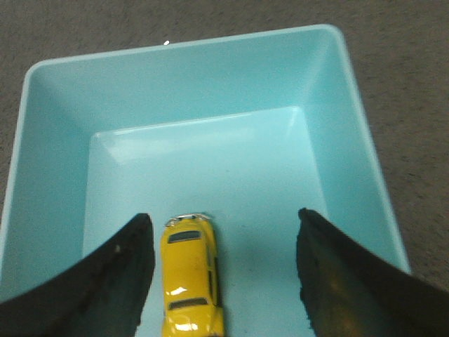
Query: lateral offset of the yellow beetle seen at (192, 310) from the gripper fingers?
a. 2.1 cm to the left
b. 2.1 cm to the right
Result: a
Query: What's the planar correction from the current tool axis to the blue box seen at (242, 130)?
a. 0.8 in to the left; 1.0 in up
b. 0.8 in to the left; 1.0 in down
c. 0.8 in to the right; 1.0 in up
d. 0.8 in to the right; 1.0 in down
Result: d
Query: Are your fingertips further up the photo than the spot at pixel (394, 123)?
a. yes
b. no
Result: b
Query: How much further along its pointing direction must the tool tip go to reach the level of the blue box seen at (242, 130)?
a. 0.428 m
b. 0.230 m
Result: b
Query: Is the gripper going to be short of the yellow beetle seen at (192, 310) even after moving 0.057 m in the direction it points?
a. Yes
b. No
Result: a
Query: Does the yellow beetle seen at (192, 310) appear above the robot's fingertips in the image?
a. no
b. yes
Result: a
